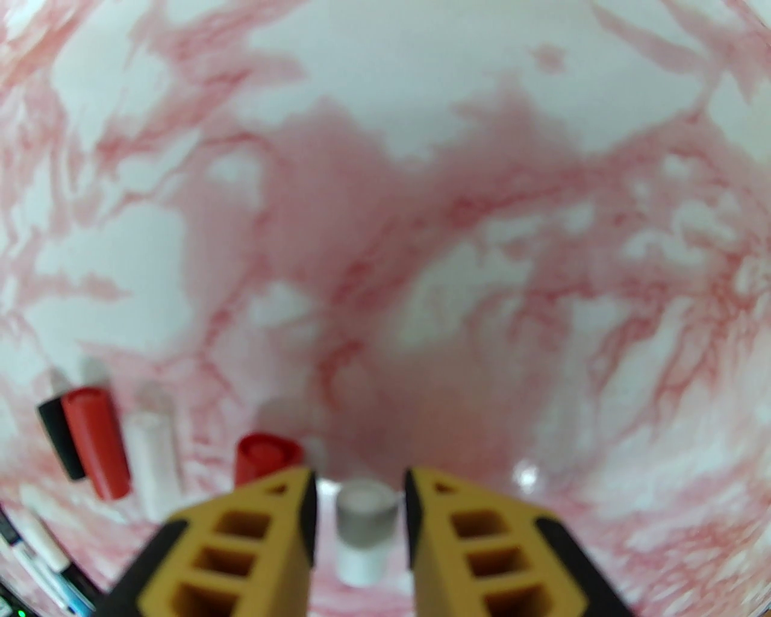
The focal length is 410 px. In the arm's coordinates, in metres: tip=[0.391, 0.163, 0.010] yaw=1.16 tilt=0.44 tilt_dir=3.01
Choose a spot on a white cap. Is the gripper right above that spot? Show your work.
White cap: at (148, 431)
Where the gripper would land: (371, 490)
Gap right in the picture ≈ -0.065 m
Gap up in the picture ≈ 0.007 m
Picture right, in the arm's axes = (cos(yaw), sin(yaw)) = (cos(1.16), sin(1.16)) = (0.399, 0.917)
Picture up, in the arm's axes = (-sin(yaw), cos(yaw)) = (-0.917, 0.399)
Move = gap right × picture right + gap up × picture up = -0.065 × (0.399, 0.917) + 0.007 × (-0.917, 0.399) = (-0.032, -0.057) m
Goal = tip + move = (0.391, 0.163) + (-0.032, -0.057) = (0.359, 0.106) m
Length of the move = √((-0.032)² + (-0.057)²) = 0.065 m
Lined up (within 0.02 m)? 0.065 ≥ 0.02, so no
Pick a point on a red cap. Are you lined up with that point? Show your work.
Red cap: at (263, 455)
Where the gripper would land: (371, 490)
Gap right in the picture ≈ -0.026 m
Gap up in the picture ≈ 0.009 m
Picture right, in the arm's axes = (cos(yaw), sin(yaw)) = (cos(1.16), sin(1.16)) = (0.399, 0.917)
Picture up, in the arm's axes = (-sin(yaw), cos(yaw)) = (-0.917, 0.399)
Move = gap right × picture right + gap up × picture up = -0.026 × (0.399, 0.917) + 0.009 × (-0.917, 0.399) = (-0.019, -0.020) m
Goal = tip + move = (0.391, 0.163) + (-0.019, -0.020) = (0.372, 0.143) m
Length of the move = √((-0.019)² + (-0.020)²) = 0.028 m
Lined up (within 0.02 m)? 0.028 ≥ 0.02, so no
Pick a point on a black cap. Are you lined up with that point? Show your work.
Black cap: at (52, 412)
Where the gripper would land: (371, 490)
Gap right in the picture ≈ -0.112 m
Gap up in the picture ≈ 0.007 m
Picture right, in the arm's axes = (cos(yaw), sin(yaw)) = (cos(1.16), sin(1.16)) = (0.399, 0.917)
Picture up, in the arm's axes = (-sin(yaw), cos(yaw)) = (-0.917, 0.399)
Move = gap right × picture right + gap up × picture up = -0.112 × (0.399, 0.917) + 0.007 × (-0.917, 0.399) = (-0.051, -0.100) m
Goal = tip + move = (0.391, 0.163) + (-0.051, -0.100) = (0.340, 0.063) m
Length of the move = √((-0.051)² + (-0.100)²) = 0.112 m
Lined up (within 0.02 m)? 0.112 ≥ 0.02, so no
